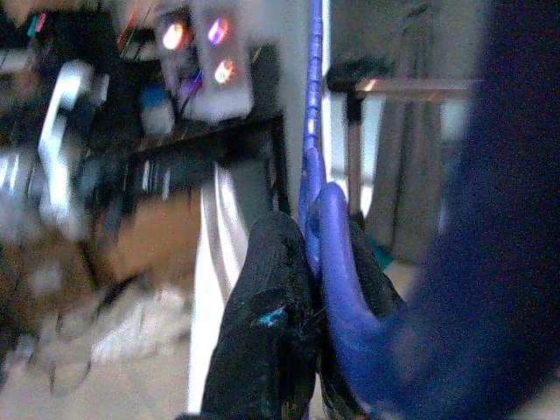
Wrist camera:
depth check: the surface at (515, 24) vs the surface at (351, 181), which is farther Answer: As for the surface at (515, 24) and the surface at (351, 181), the farther away is the surface at (351, 181).
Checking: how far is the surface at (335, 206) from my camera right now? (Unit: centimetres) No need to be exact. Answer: The range from the camera to the surface at (335, 206) is 7cm.
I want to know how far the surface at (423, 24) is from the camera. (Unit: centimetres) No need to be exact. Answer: The distance from the camera to the surface at (423, 24) is 100cm.
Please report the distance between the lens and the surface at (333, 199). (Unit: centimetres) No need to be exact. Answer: In camera coordinates, the surface at (333, 199) has a depth of 7cm.
